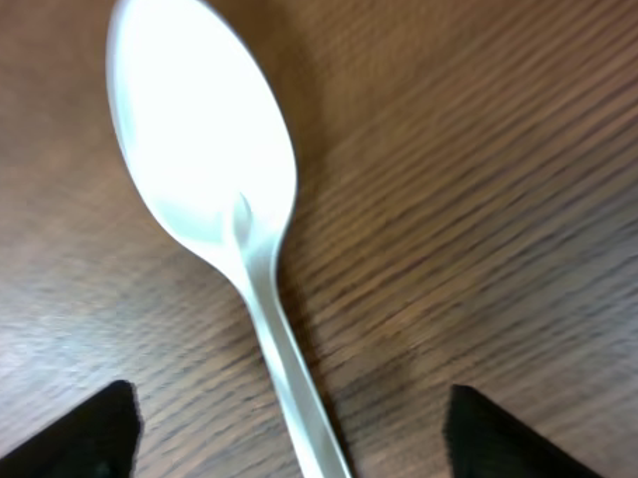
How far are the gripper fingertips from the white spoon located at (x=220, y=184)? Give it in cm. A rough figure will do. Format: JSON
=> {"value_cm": 5}
